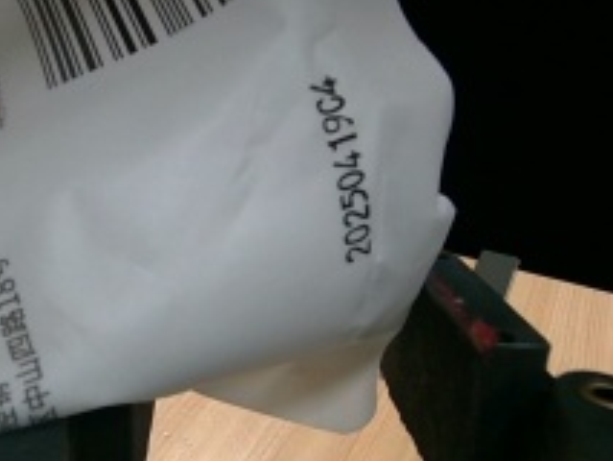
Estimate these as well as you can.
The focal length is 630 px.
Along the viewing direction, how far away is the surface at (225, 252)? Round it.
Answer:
It's 6cm away.
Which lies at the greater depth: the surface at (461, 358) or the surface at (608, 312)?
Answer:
Farther: the surface at (608, 312)
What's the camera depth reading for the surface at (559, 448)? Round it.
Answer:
About 7cm.
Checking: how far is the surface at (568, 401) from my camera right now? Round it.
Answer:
Estimated at 7cm.
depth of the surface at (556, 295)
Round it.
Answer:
36cm or so.
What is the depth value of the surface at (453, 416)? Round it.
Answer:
About 8cm.
